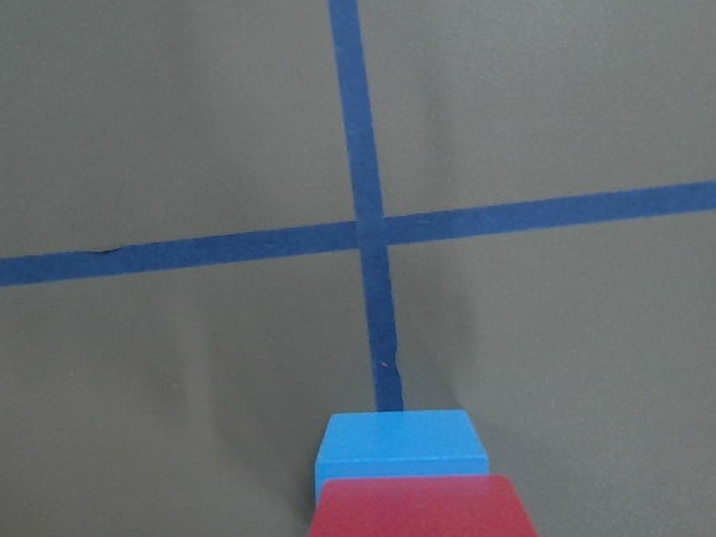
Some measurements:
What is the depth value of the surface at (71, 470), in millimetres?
227 mm
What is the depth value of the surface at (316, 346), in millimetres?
220 mm
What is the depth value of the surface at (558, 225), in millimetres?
214 mm
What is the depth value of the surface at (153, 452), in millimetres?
225 mm
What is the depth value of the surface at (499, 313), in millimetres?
217 mm
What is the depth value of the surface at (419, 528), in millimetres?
140 mm
